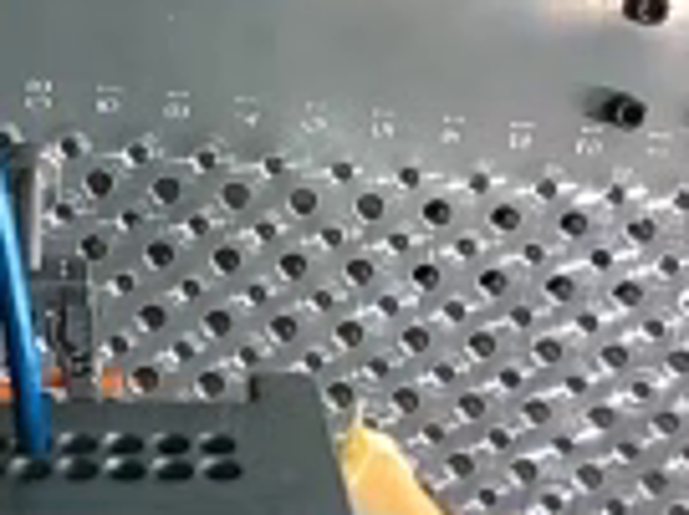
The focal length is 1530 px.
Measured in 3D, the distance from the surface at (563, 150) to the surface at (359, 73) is 6.4 cm.
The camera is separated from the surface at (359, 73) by 44.6 cm.
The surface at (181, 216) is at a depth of 44.9 cm.
